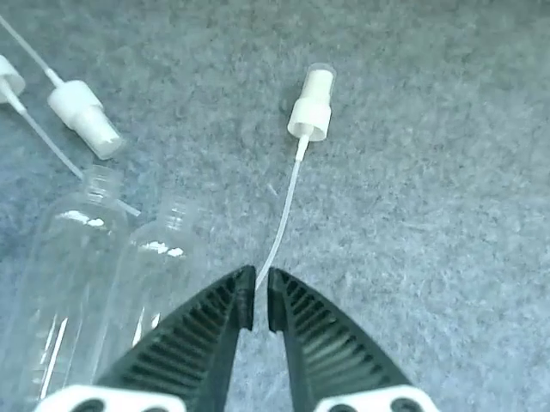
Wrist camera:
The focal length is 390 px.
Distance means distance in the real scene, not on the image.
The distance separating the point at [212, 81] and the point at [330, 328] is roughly 18.2 cm.
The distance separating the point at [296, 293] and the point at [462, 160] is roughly 17.2 cm.
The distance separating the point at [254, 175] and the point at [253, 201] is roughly 1.5 cm.
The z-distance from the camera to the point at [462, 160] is 23.7 cm.
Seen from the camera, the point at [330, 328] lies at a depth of 9.9 cm.
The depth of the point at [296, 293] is 11.3 cm.
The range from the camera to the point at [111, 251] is 21.6 cm.
